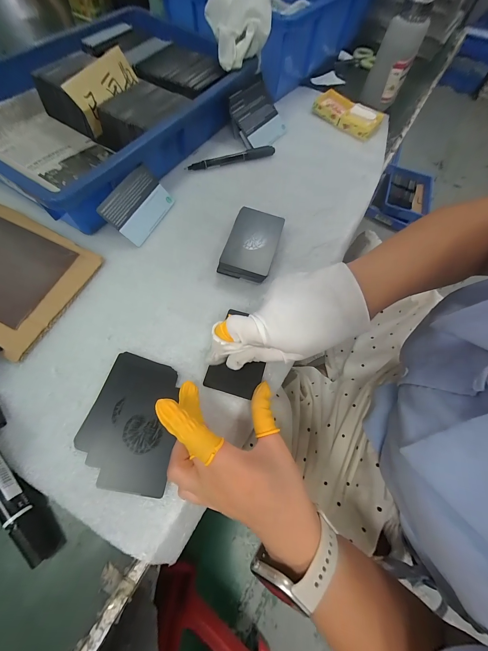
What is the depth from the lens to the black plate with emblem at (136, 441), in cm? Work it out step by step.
Edge pixels: (156, 385), (133, 494)
Actual size across the line of sight ≈ 9.5 cm
Size in the image = √((156 − 133)² + (494 − 385)²) = 111 px
Focal length ≈ 240 px
Distance from the camera = focal length × actual size ÷ size in the image = 240 × 9.5 ÷ 111 = 20.5 cm
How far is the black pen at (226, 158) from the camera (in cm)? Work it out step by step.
Edge pixels: (187, 166), (275, 150)
Actual size across the line of sight ≈ 12.9 cm
Size in the image = √((275 − 187)² + (166 − 150)²) = 89 px
Distance from the camera = focal length × actual size ÷ size in the image = 240 × 12.9 ÷ 89 = 34.8 cm
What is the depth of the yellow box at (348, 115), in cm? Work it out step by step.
Edge pixels: (315, 100), (377, 129)
Actual size across the line of sight ≈ 11.8 cm
Size in the image = √((377 − 315)² + (129 − 100)²) = 68 px
Distance from the camera = focal length × actual size ÷ size in the image = 240 × 11.8 ÷ 68 = 41.6 cm
